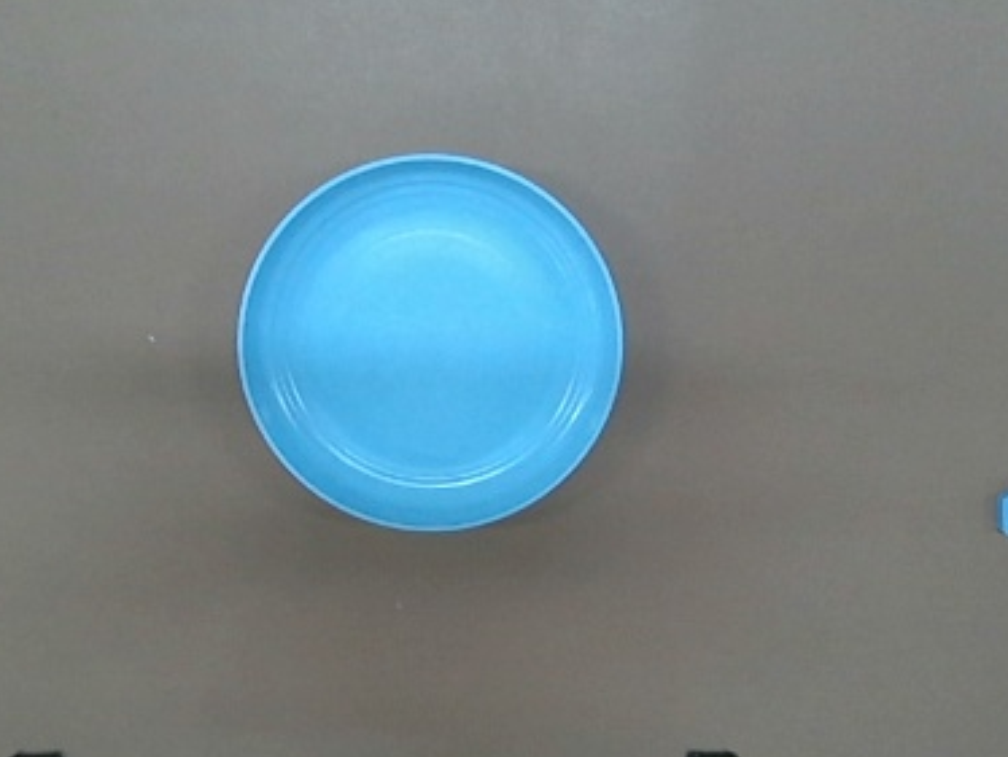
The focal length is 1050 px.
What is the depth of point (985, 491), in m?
0.580
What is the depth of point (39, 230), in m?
0.550
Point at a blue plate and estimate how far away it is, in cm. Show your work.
Position in the image: (432, 340)
Opposite edges: (249, 403), (612, 282)
Size in the image = √((612 − 249)² + (403 − 282)²) = 383 px
Real size ≈ 19.8 cm
Depth = focal length × real size / size in the image = 1050 × 19.8 / 383 = 54.3 cm
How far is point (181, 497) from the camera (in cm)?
58.0
